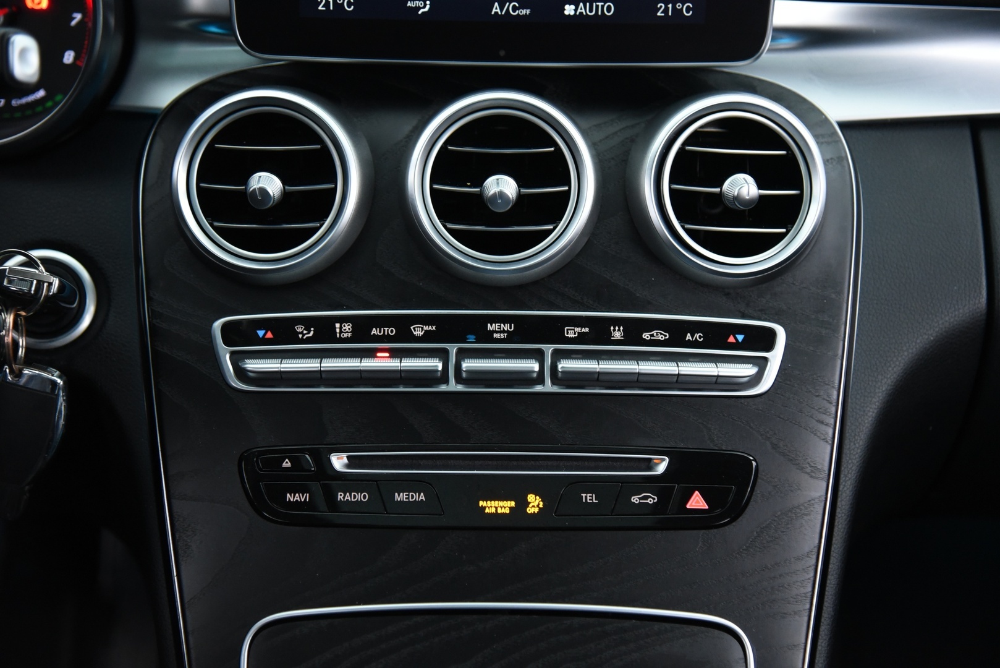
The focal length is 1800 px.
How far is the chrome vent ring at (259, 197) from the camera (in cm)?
74.8
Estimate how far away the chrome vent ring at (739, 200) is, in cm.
74.8
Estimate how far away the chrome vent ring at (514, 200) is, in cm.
74.8
